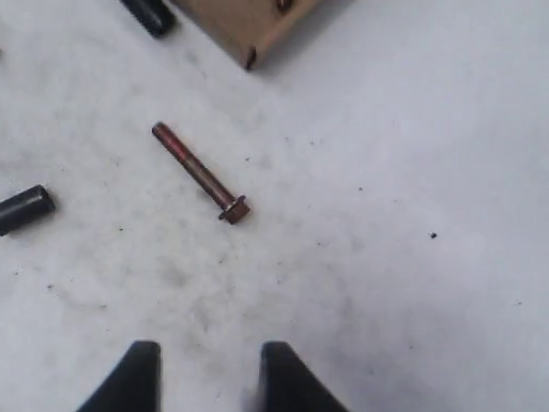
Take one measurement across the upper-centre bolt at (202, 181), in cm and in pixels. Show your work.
Physical size ~ 7.0 cm
Opposite edges: (154, 136), (243, 218)
Size in the image = sqrt((243 - 154)**2 + (218 - 136)**2) = 121 px
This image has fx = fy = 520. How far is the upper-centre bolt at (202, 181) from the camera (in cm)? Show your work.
Distance from the camera = focal length * physical size / size in the image = 520 * 7.0 / 121 = 30.1 cm
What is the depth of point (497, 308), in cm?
30.6
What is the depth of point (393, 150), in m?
0.306
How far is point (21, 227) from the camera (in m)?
0.307
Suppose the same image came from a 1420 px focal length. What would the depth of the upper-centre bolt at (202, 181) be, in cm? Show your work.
Distance from the camera = focal length * physical size / size in the image = 1420 * 7.0 / 121 = 82.1 cm
